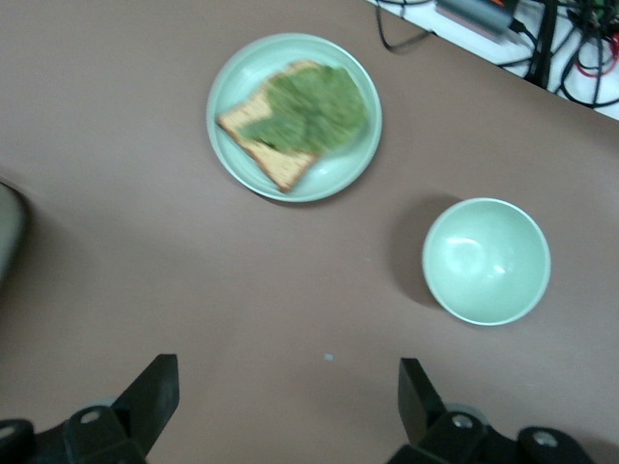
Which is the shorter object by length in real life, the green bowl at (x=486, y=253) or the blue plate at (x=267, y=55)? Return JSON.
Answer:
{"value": "green bowl"}
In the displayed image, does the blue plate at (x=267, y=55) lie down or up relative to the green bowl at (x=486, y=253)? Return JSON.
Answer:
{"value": "up"}
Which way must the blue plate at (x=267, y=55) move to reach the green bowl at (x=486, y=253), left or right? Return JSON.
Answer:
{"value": "right"}
